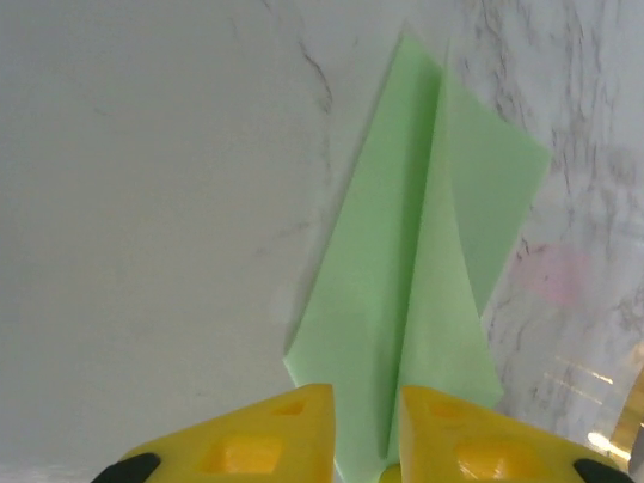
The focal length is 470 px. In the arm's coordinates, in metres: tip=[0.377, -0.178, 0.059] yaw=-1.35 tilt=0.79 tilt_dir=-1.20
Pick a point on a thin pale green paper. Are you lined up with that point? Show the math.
Thin pale green paper: pixel (445, 181)
Where the gripper would land if lowered vertically: (245, 322)
Gap right in the image ≈ 0.081 m
Gap up in the image ≈ 0.026 m
Image right, in the arm's axes = (cos(yaw), sin(yaw)) = (cos(-1.35), sin(-1.35)) = (0.219, -0.976)
Image up, in the arm's axes = (-sin(yaw), cos(yaw)) = (0.976, 0.219)
Move = gap right * image right + gap up * image up = 0.081 * (0.219, -0.976) + 0.026 * (0.976, 0.219) = (0.043, -0.073) m
New position = tip + move = (0.377, -0.178) + (0.043, -0.073) = (0.420, -0.251) m
Length of the move = sqrt(0.043^2 + (-0.073)^2) = 0.085 m
Lined up (within 0.02 m)? 0.085 >= 0.02, so no
